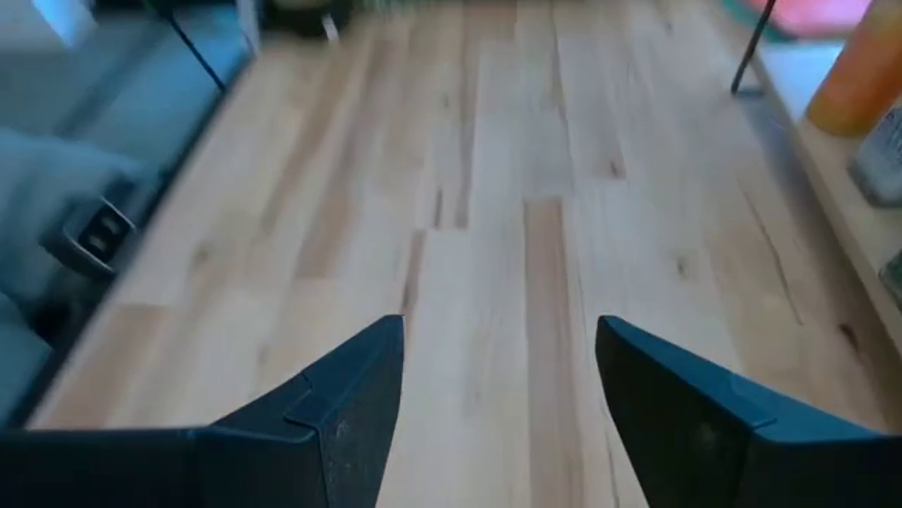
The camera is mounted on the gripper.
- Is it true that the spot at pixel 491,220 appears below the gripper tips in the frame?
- No.
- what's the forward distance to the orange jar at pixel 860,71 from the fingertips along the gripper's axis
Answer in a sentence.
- It's 23.3 cm.
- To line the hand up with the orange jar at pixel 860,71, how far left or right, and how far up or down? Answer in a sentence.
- Move 25.7 cm right and 6.5 cm up.
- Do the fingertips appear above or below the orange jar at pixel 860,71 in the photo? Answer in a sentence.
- In the photo, the fingertips are below the orange jar at pixel 860,71.
